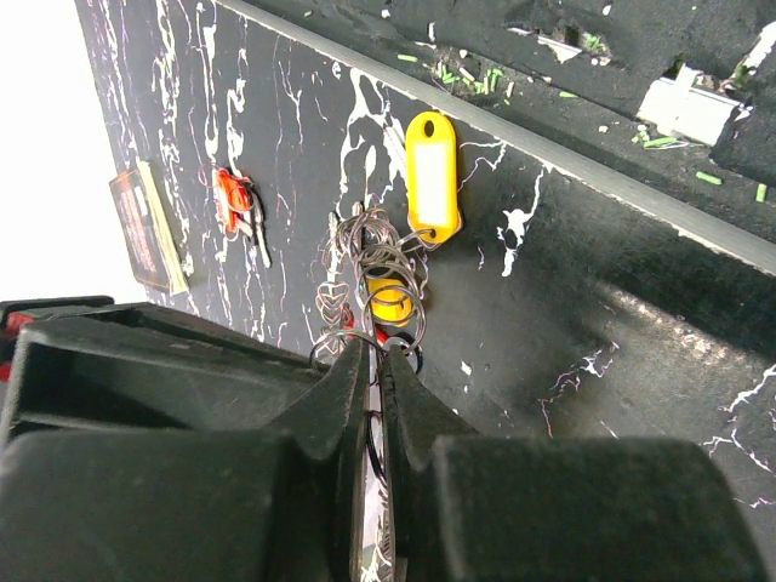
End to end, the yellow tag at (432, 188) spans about 48 mm.
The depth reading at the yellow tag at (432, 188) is 178 mm.
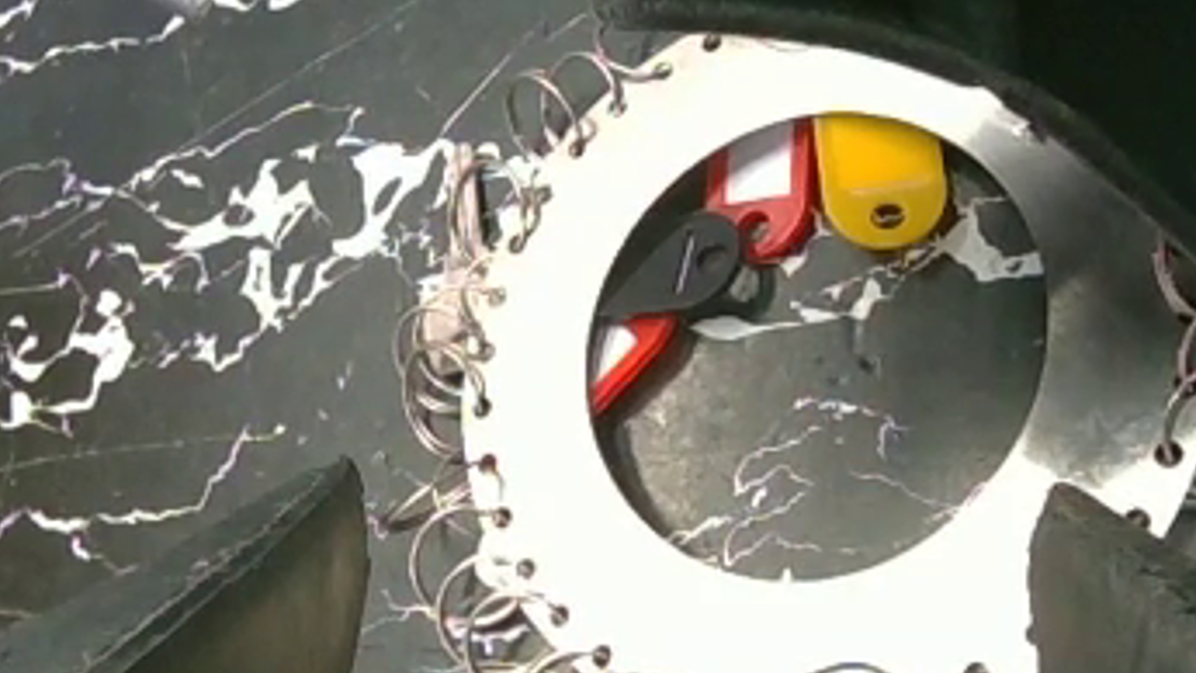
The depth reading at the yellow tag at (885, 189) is 243 mm.
